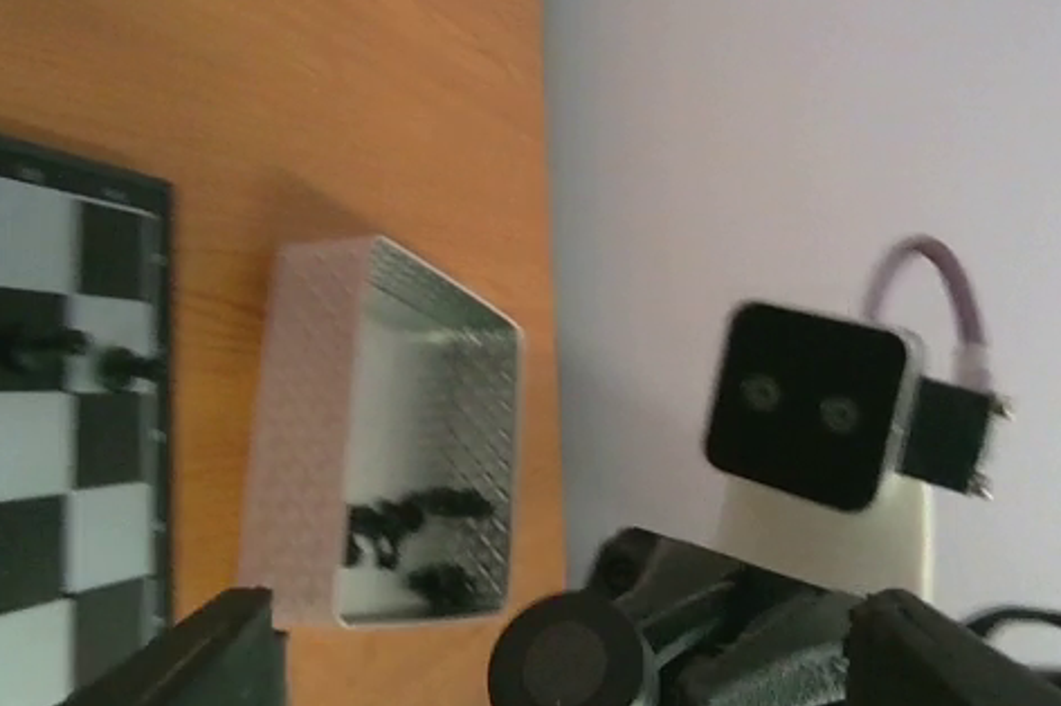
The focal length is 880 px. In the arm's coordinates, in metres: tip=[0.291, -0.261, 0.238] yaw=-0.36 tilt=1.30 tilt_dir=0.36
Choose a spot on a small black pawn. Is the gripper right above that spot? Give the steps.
Small black pawn: at (120, 367)
Spot straight below the gripper: (567, 646)
Error right in the image ≈ 0.123 m, ignoring height (the point only appears left of the landing spot because of the viewpoint)
Error up in the image ≈ 0.071 m
Image right, in the arm's axes = (cos(yaw), sin(yaw)) = (cos(-0.36), sin(-0.36)) = (0.936, -0.352)
Image up, in the arm's axes = (-sin(yaw), cos(yaw)) = (0.352, 0.936)
Move = error right · image right + error up · image up = 0.123 · (0.936, -0.352) + 0.071 · (0.352, 0.936) = (0.140, 0.023) m
Goal = tip + move = (0.291, -0.261) + (0.140, 0.023) = (0.431, -0.238) m
Length of the move = √(0.140² + 0.023²) = 0.142 m
Lined up (within 0.02 m)? 0.142 ≥ 0.02, so no
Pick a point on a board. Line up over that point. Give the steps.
Board: at (5, 491)
Spot straight below the gripper: (567, 646)
Error right in the image ≈ 0.090 m, ignoring height (the point only appears left of the landing spot because of the viewpoint)
Error up in the image ≈ 0.027 m
Image right, in the arm's axes = (cos(yaw), sin(yaw)) = (cos(-0.36), sin(-0.36)) = (0.936, -0.352)
Image up, in the arm's axes = (-sin(yaw), cos(yaw)) = (0.352, 0.936)
Move = error right · image right + error up · image up = 0.090 · (0.936, -0.352) + 0.027 · (0.352, 0.936) = (0.094, -0.006) m
Goal = tip + move = (0.291, -0.261) + (0.094, -0.006) = (0.385, -0.267) m
Length of the move = √(0.094² + (-0.006)²) = 0.094 m
Lined up before moving (within 0.02 m)? 0.094 ≥ 0.02, so no
